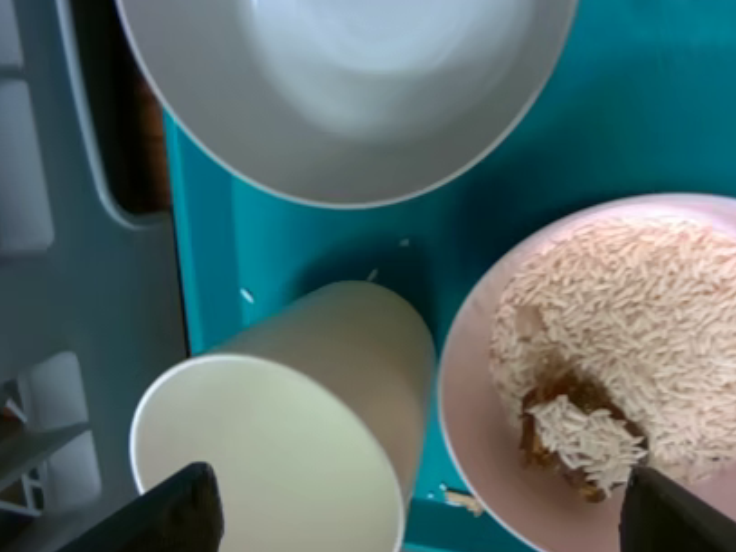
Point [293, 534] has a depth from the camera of 163 millimeters.
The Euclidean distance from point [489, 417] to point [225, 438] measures 81 millimeters.
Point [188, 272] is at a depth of 222 millimeters.
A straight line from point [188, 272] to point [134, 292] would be 20 millimeters long.
